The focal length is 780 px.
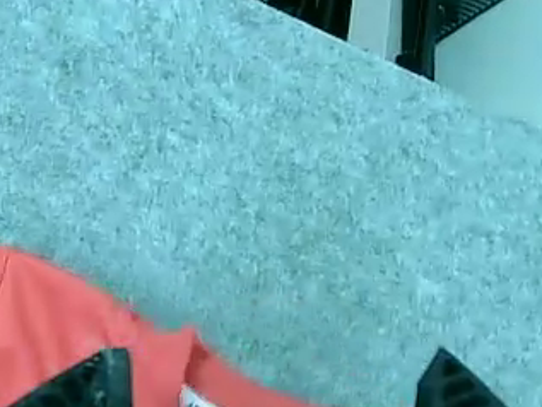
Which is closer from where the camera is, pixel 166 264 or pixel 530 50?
pixel 166 264

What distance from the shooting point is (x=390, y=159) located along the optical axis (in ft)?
1.409

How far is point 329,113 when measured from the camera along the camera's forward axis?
0.424 metres

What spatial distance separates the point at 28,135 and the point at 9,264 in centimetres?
6.7

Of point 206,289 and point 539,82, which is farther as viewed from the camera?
point 539,82

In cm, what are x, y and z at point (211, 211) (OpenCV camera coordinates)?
(-2.9, 0.4, 37.9)

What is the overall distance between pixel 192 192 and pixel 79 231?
60mm

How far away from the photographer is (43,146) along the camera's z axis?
1.165ft

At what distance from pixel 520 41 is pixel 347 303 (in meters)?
0.627

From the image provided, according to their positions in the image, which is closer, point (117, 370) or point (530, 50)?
point (117, 370)

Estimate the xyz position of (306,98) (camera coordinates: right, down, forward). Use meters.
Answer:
(0.018, -0.055, 0.421)

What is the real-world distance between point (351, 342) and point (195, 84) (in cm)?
15.1

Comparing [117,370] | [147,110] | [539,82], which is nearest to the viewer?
[117,370]

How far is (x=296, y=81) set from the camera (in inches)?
16.65

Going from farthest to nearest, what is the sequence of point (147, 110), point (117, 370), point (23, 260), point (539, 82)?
1. point (539, 82)
2. point (147, 110)
3. point (23, 260)
4. point (117, 370)

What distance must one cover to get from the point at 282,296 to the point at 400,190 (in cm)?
9.2

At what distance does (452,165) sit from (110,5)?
0.202 m

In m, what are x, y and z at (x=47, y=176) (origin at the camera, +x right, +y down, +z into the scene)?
(-0.103, -0.013, 0.352)

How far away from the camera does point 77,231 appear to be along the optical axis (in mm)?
350

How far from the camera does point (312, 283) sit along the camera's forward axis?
15.34 inches

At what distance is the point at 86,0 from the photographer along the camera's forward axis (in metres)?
0.388

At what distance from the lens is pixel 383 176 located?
42.5cm

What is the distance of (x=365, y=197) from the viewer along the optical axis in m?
0.416
